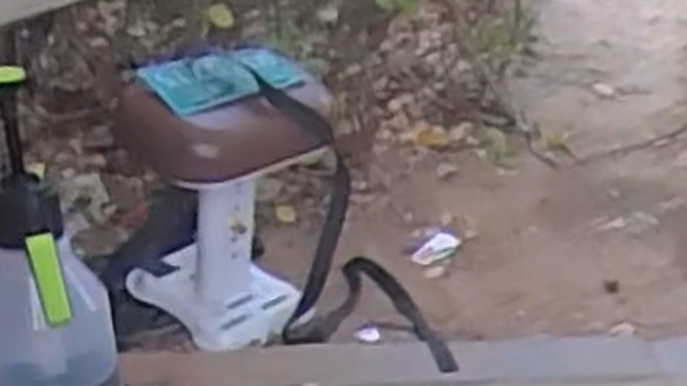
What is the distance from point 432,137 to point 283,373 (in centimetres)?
76.8

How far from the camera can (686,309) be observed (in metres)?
1.545

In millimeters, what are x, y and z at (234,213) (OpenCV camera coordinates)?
(-139, 26, 1480)

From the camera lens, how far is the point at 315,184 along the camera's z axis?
182.4cm

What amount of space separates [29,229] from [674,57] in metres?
1.752

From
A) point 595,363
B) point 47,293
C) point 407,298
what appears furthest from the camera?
point 407,298

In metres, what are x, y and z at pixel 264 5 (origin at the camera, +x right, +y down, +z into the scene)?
(-0.176, -0.426, 2.611)

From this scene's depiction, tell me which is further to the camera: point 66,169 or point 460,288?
point 66,169

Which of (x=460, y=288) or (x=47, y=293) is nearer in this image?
(x=47, y=293)

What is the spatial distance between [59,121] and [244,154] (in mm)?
678

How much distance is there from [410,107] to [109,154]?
0.574 metres

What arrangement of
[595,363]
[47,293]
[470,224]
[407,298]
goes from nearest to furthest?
[47,293] < [595,363] < [407,298] < [470,224]

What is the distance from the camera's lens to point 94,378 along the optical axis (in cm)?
120.4

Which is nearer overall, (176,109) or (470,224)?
(176,109)

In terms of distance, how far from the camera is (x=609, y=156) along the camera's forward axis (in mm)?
2016

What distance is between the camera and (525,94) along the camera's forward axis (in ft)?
7.179

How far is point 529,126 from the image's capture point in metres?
2.072

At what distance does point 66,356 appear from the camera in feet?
3.893

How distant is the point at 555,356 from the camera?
54.15 inches

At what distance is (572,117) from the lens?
84.22 inches

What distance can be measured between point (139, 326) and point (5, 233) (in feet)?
1.260

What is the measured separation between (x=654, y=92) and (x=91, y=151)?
1.150 metres

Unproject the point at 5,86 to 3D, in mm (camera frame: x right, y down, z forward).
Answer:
(-317, -101, 1110)
